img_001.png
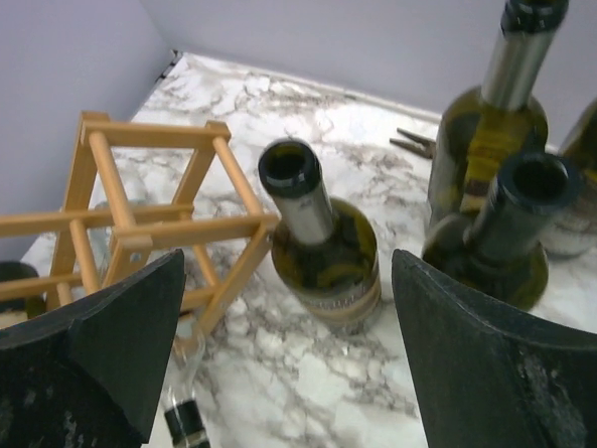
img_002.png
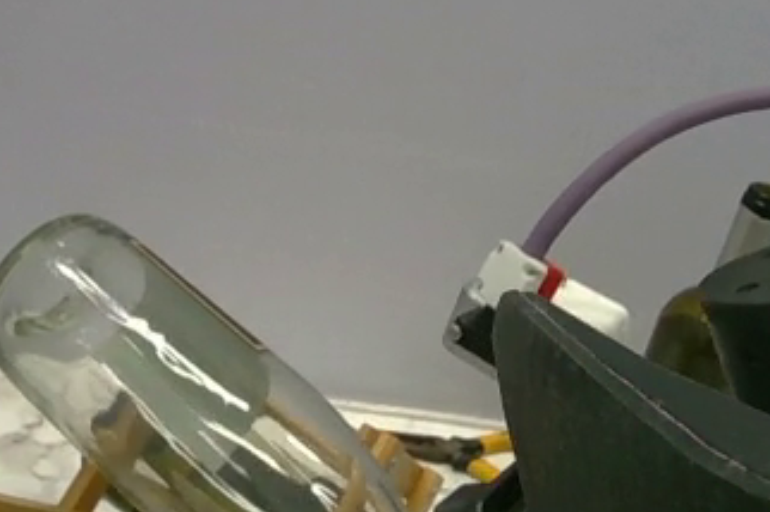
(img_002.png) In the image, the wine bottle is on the left.
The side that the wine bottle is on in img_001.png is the right.
